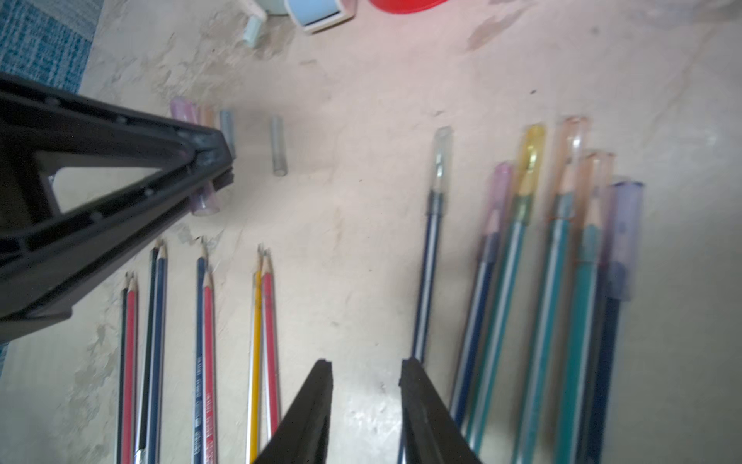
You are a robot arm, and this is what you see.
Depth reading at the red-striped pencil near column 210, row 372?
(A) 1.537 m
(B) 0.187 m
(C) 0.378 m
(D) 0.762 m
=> B
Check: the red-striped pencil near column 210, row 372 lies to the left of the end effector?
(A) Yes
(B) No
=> A
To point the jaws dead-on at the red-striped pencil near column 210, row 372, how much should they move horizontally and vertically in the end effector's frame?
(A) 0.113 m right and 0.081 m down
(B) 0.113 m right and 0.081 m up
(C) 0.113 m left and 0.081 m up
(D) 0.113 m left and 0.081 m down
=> D
